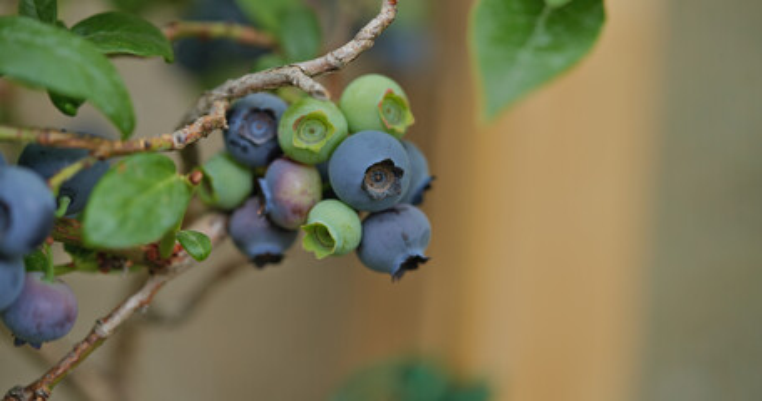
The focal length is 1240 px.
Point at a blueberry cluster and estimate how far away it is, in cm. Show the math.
Pixel: (325, 177)
Edges: (209, 161), (423, 191)
Apparent size = √((423 − 209)² + (191 − 161)²) = 216 px
Real size ≈ 3.8 cm
Depth = focal length × real size ÷ apparent size = 1240 × 3.8 ÷ 216 = 21.8 cm
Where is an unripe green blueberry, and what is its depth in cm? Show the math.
Pixel: (376, 106)
Edges: (341, 94), (413, 121)
Apparent size = √((413 − 341)² + (121 − 94)²) = 77 px
Real size ≈ 1.3 cm
Depth = focal length × real size ÷ apparent size = 1240 × 1.3 ÷ 77 = 20.9 cm
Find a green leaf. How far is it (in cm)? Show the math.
Pixel: (136, 203)
Edges: (84, 239), (177, 174)
Apparent size = √((177 − 84)² + (239 − 174)²) = 113 px
Real size ≈ 1.8 cm
Depth = focal length × real size ÷ apparent size = 1240 × 1.8 ÷ 113 = 19.8 cm
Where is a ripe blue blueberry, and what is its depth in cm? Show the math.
Pixel: (60, 161)
Edges: (24, 147), (91, 189)
Apparent size = √((91 − 24)² + (189 − 147)²) = 79 px
Real size ≈ 1.3 cm
Depth = focal length × real size ÷ apparent size = 1240 × 1.3 ÷ 79 = 20.4 cm
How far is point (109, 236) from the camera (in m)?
0.19
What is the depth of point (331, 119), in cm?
21.2
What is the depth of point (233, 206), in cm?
23.2
